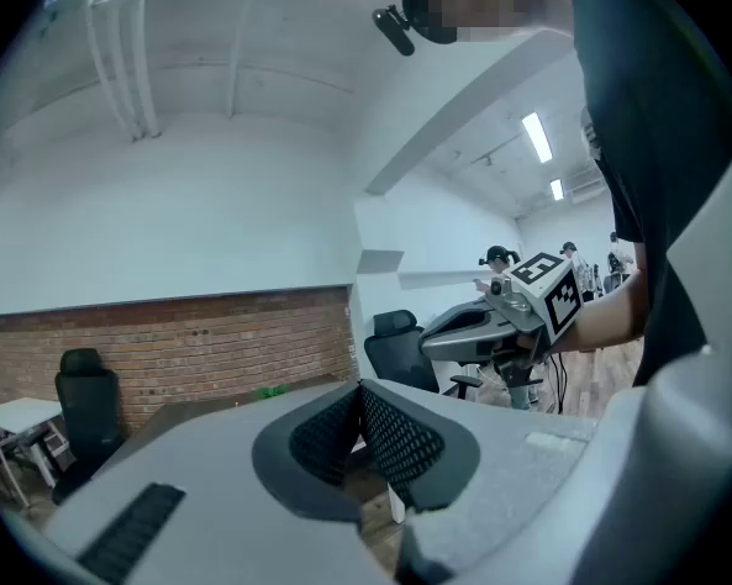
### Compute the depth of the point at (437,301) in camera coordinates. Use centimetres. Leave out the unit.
211.4

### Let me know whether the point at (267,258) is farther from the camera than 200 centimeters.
No.

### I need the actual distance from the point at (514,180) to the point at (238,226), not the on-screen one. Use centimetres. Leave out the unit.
465.4

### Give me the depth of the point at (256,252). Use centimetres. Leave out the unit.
108.1

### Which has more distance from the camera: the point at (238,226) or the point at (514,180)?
point at (514,180)

